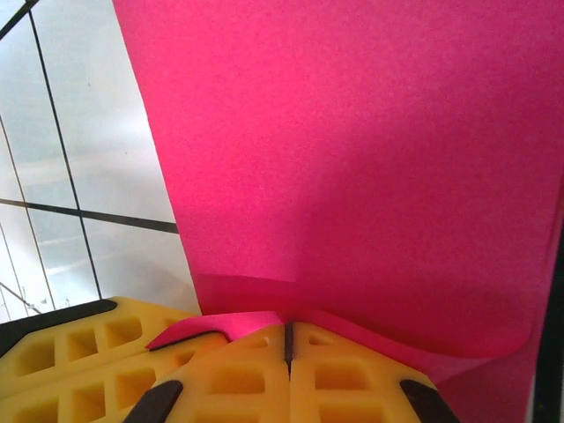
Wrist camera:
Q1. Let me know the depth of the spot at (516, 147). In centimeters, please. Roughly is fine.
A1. Approximately 5 cm

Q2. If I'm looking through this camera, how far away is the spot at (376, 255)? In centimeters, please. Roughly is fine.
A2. Approximately 7 cm

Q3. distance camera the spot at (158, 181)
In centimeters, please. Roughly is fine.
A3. Approximately 13 cm

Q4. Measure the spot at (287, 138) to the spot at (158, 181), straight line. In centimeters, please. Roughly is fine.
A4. Approximately 7 cm

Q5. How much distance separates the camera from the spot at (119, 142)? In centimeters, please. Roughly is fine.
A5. Approximately 14 cm

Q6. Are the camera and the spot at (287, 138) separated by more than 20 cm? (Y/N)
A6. N

